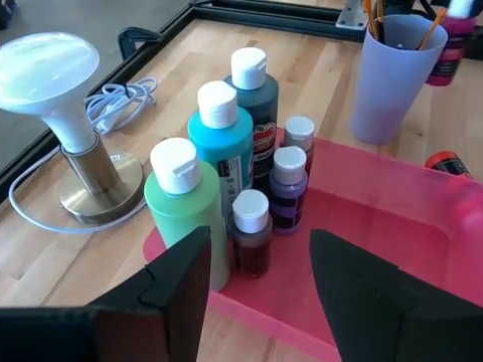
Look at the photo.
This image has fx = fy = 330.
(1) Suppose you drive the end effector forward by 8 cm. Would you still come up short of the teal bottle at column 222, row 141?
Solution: yes
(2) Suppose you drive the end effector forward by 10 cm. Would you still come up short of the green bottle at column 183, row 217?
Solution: no
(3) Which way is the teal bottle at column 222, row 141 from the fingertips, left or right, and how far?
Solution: left: 1.7 cm
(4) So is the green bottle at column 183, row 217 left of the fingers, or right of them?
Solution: left
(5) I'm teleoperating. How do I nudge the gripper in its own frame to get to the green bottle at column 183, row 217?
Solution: left: 3.9 cm, down: 3.1 cm, forward: 8.1 cm
